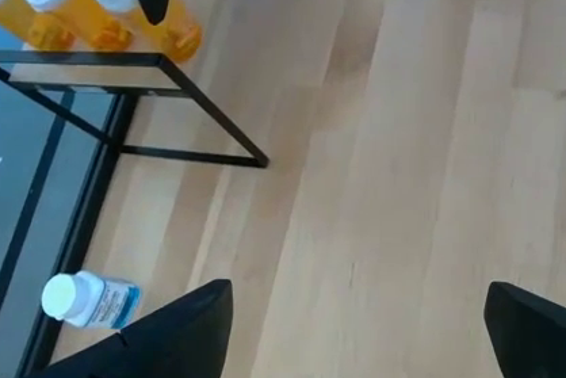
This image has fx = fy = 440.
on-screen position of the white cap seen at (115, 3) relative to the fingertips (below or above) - above
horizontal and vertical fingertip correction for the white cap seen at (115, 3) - left 144 millimetres; up 98 millimetres
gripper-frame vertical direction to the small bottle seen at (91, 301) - down
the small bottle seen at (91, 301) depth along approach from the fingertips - 267 millimetres
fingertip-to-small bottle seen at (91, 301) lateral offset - left 227 millimetres
